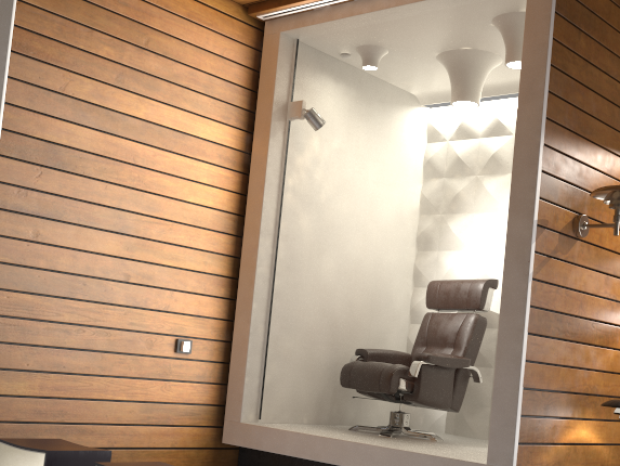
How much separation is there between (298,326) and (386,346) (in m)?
0.98

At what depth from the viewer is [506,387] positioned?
15.3 feet

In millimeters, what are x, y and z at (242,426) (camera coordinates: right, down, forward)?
(-410, 1181, 5788)

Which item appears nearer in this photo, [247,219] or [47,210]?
[47,210]

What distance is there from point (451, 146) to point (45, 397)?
3.60m

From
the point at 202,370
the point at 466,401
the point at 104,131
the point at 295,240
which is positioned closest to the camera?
the point at 104,131

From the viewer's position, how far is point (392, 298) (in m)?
6.99

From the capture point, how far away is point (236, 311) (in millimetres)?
5985

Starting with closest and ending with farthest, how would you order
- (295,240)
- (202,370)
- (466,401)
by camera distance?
(202,370)
(295,240)
(466,401)

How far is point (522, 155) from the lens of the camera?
484 centimetres

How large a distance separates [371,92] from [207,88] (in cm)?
141

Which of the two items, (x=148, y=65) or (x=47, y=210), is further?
(x=148, y=65)

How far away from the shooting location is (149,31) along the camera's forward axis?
5.57 metres

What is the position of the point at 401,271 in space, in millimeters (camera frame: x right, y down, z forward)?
(676, 286, 7079)

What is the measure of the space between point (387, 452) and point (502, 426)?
0.70m

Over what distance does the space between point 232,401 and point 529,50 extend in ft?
8.83

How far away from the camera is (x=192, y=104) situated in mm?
5805

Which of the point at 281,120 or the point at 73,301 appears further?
the point at 281,120

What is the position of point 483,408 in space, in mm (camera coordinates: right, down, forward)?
(1203, 1215, 6635)

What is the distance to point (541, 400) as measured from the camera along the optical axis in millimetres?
4791

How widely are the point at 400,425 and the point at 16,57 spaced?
3185mm

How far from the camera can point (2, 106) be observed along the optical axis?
485 cm

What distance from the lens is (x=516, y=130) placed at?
489cm
